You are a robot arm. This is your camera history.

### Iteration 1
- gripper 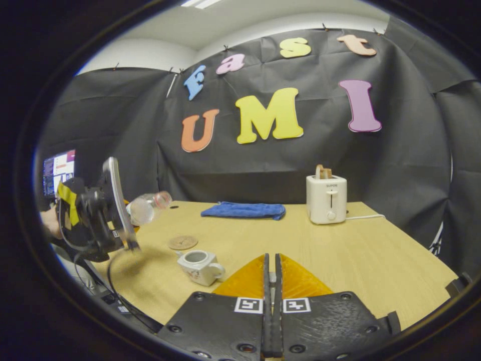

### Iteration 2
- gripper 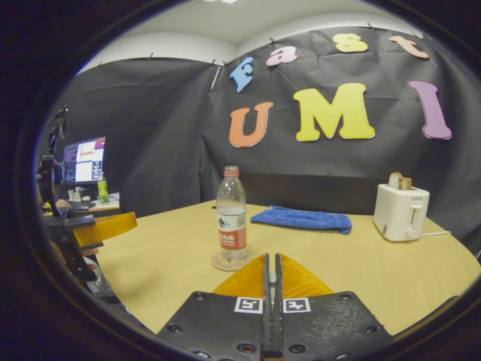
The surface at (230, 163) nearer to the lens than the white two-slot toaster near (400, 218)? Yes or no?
No.
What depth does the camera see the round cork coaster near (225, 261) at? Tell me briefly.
Estimated at 32 centimetres.
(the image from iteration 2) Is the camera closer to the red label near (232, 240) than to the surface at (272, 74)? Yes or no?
Yes.
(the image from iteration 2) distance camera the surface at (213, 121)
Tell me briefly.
112 centimetres or so.
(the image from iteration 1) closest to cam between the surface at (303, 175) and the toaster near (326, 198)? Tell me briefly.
Should be the toaster near (326, 198).
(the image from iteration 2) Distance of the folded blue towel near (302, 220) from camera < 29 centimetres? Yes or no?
No.
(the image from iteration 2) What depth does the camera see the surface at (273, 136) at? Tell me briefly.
80 centimetres.
